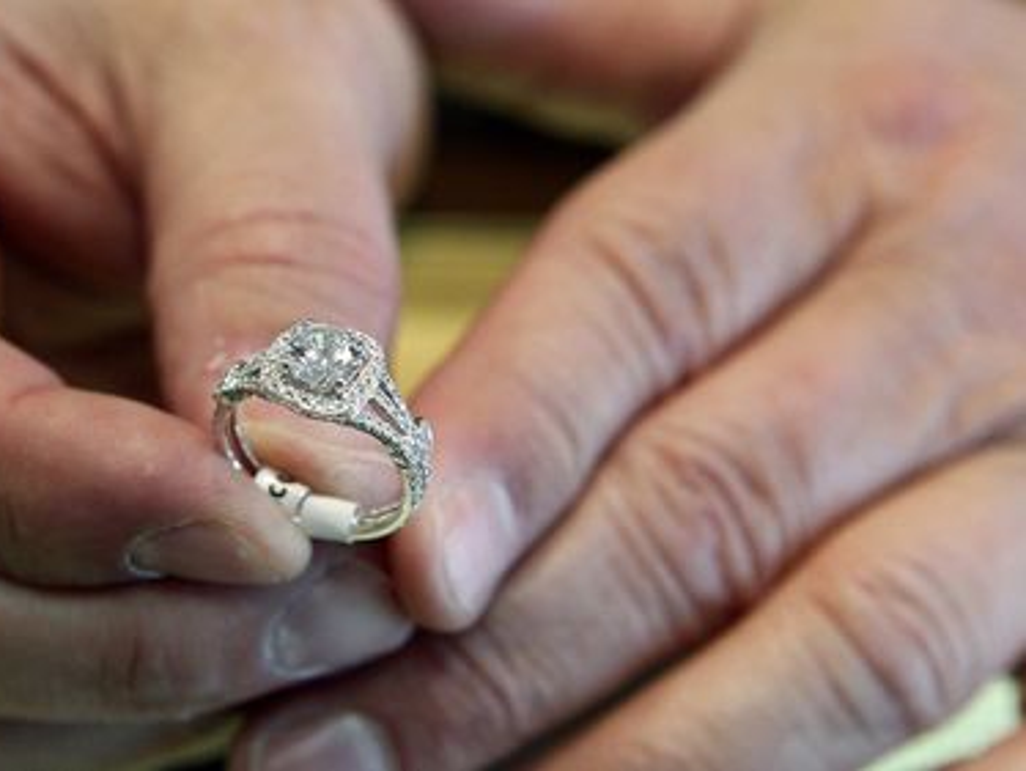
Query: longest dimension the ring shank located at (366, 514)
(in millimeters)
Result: 19 millimeters
